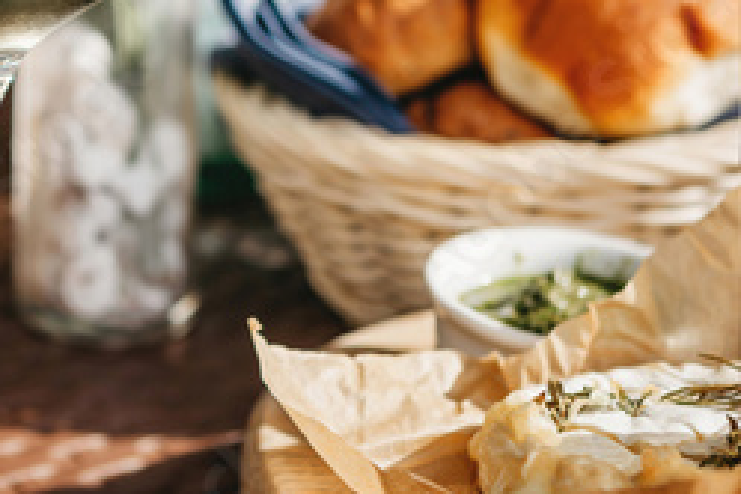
Question: Please estimate the real-world length of the white ceramic bowl at 513,260, taking its longest visible dimension.
Answer: At full length, the white ceramic bowl at 513,260 measures close to 0.065 metres.

Question: How much distance lies between the baked camembert cheese at 608,432 and the bread roll at 617,4, point to point?
Answer: The direct distance between the baked camembert cheese at 608,432 and the bread roll at 617,4 works out to 0.260 metres.

Question: What's the camera's distance to the baked camembert cheese at 608,432?
Answer: From the lens, the baked camembert cheese at 608,432 is about 0.718 metres away.

